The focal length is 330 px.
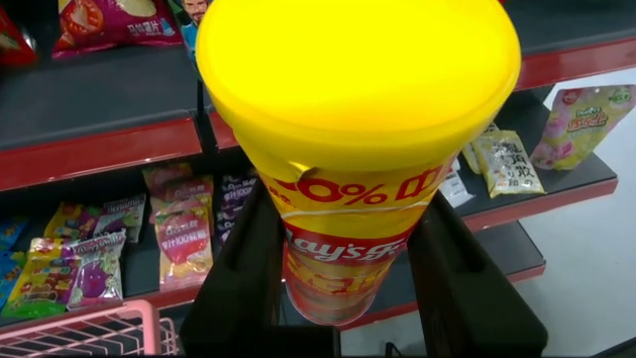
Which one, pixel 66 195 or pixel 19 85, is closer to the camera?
pixel 19 85

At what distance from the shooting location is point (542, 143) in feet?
2.542

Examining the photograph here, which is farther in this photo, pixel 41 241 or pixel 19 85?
pixel 41 241

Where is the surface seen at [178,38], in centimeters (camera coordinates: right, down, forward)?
(-18.6, -18.6, 43.7)

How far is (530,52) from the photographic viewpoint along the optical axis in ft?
1.266

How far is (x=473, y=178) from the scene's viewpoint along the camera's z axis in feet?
2.591

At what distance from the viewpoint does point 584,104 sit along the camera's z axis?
2.309 ft

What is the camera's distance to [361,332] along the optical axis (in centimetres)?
103.6

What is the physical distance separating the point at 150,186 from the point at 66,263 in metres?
0.232

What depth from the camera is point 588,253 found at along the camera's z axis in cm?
123.1

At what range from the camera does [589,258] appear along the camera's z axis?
4.006 ft

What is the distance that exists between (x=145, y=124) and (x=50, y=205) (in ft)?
2.121

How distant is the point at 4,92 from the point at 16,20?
5.25 inches

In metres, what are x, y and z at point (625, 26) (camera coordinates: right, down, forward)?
(0.377, -0.187, 0.402)

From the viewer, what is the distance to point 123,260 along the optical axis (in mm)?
689

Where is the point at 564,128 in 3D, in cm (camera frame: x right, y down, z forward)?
(55.4, -11.2, 72.8)

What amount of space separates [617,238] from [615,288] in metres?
0.223

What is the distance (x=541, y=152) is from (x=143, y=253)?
0.948 m

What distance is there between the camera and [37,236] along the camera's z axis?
0.745m

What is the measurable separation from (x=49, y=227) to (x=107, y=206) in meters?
0.123

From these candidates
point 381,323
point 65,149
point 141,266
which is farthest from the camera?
point 381,323

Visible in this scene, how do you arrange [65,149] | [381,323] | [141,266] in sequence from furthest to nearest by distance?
[381,323] > [141,266] > [65,149]

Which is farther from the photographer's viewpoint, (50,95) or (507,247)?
(507,247)
